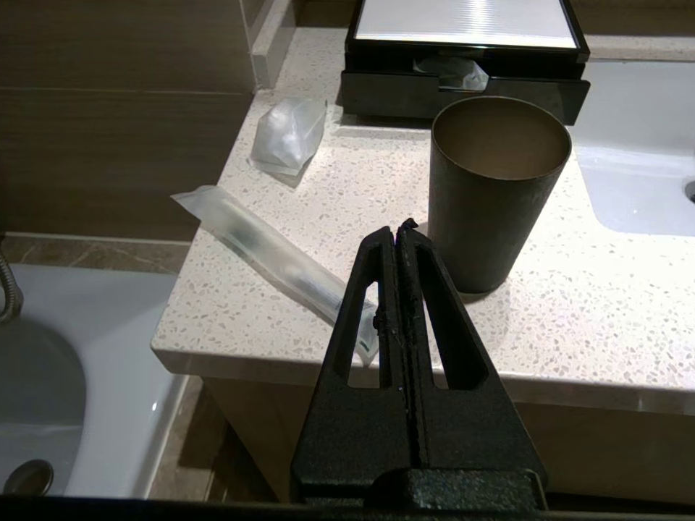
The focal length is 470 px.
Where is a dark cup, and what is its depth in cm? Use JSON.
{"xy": [502, 142], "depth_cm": 29.4}
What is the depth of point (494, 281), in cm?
31.8
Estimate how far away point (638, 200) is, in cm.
58.4
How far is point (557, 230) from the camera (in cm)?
36.2
